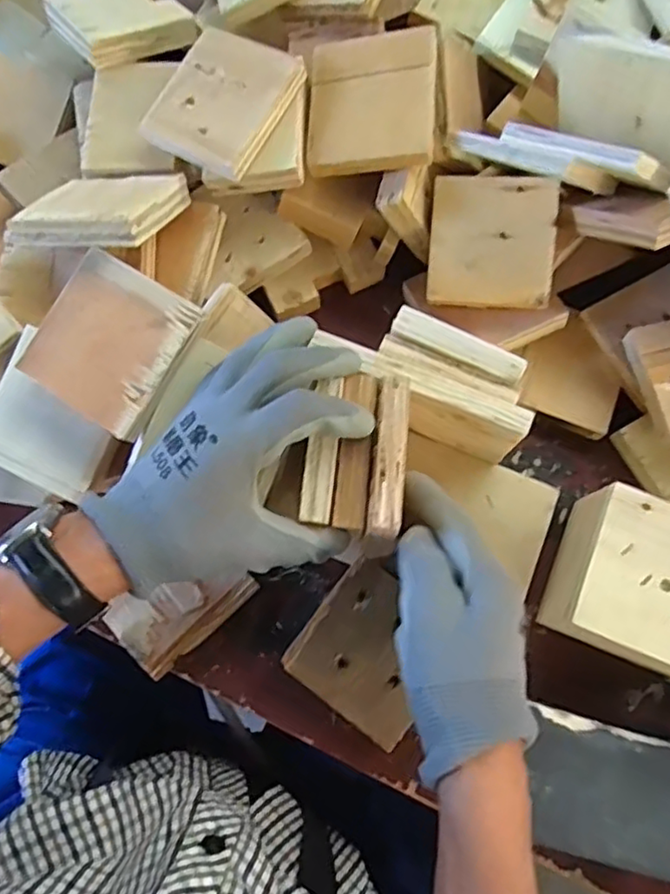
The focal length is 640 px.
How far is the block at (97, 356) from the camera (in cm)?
38.9
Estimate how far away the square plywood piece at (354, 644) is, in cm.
41.6
